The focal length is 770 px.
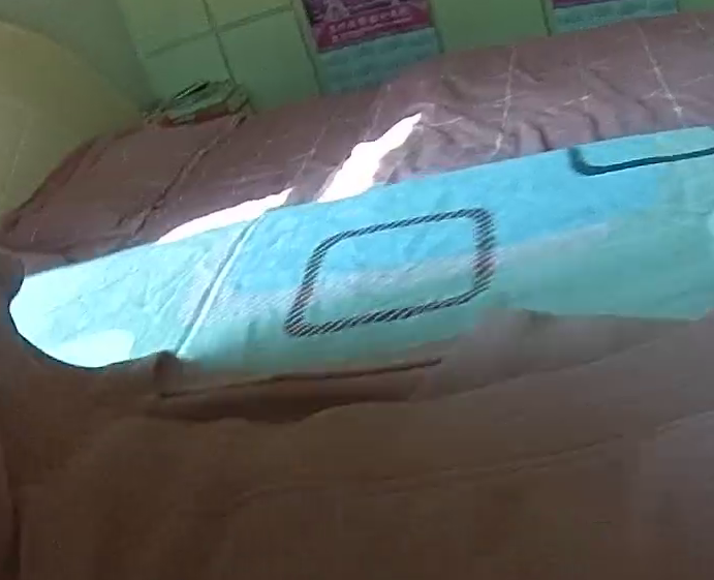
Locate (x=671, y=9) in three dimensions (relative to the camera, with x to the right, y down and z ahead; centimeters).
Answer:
(92.5, -89.8, 213.7)

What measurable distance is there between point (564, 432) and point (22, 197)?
1.869 m

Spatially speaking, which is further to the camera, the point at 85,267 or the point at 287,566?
the point at 85,267

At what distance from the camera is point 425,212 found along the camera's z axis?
1.520ft

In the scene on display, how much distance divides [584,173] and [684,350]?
0.655ft

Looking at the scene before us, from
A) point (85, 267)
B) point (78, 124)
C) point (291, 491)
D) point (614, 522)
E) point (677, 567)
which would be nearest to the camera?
point (677, 567)

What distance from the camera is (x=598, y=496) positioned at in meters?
0.224

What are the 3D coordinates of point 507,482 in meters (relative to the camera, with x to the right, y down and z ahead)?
(0.049, 0.062, 0.242)

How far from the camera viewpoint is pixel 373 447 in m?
0.280

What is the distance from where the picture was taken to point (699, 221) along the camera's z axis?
355mm

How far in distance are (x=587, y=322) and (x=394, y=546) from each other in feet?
0.420

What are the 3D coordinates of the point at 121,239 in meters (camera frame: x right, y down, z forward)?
(-0.472, -0.112, 1.508)

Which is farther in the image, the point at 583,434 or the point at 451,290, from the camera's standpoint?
the point at 451,290

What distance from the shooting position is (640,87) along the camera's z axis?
4.114 feet

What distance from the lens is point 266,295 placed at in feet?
1.419

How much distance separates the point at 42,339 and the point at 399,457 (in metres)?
0.321

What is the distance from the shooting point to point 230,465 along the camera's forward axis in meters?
0.292

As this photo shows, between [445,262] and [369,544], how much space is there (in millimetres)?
198

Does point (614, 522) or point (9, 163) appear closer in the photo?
point (614, 522)

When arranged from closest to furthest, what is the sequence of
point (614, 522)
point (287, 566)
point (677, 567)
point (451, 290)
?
point (677, 567) → point (614, 522) → point (287, 566) → point (451, 290)

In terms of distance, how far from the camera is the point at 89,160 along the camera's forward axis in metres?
1.986

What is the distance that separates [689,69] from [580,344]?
1.172 metres

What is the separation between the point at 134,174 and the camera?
183.2 cm
